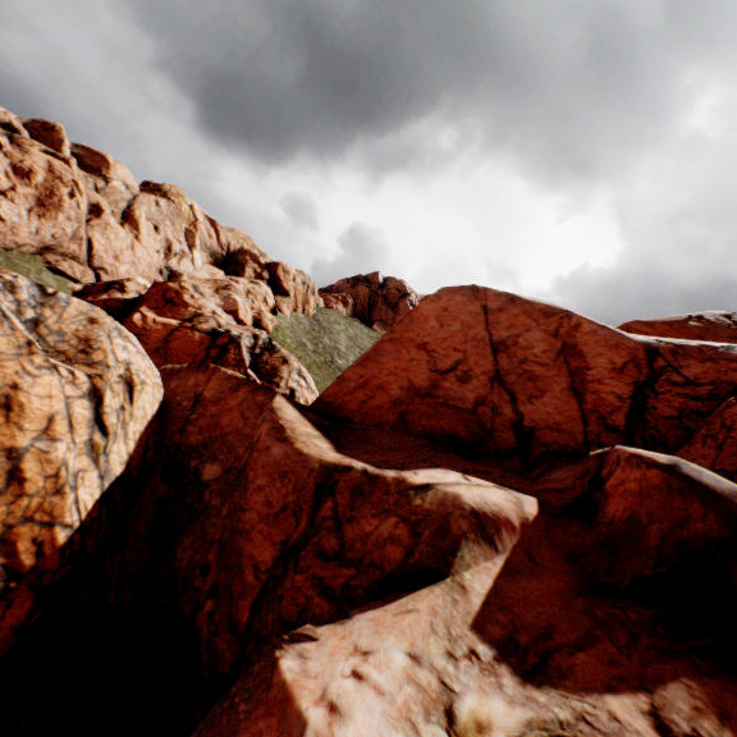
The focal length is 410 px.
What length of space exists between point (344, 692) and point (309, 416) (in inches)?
415

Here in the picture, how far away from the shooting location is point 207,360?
21067 millimetres

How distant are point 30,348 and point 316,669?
36.2 feet

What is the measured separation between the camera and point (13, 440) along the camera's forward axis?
409 inches

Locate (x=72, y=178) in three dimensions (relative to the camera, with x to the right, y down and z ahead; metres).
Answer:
(-16.99, -10.94, 23.63)

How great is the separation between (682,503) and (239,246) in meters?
52.5

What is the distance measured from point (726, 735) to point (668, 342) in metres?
16.7

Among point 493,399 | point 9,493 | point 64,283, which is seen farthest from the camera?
point 64,283

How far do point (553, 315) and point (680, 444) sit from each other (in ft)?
28.2

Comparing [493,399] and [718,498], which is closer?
[718,498]

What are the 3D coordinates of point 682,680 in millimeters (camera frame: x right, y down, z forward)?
(5042, 4984, 6591)

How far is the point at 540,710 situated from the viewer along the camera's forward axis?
6.21 meters

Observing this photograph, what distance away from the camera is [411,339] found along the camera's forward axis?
23.0 m

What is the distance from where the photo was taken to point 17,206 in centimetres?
2089

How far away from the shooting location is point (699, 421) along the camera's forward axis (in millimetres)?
15646

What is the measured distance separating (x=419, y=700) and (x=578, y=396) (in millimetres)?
15968

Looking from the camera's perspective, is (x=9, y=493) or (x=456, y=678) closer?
(x=456, y=678)

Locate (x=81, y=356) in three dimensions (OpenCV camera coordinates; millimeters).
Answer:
(-8929, -394, 12964)

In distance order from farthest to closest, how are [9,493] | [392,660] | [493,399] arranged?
[493,399] → [9,493] → [392,660]

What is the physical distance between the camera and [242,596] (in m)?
11.2

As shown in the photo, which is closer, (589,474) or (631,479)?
(631,479)

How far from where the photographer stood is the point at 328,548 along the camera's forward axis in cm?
1059

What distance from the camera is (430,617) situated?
744 cm
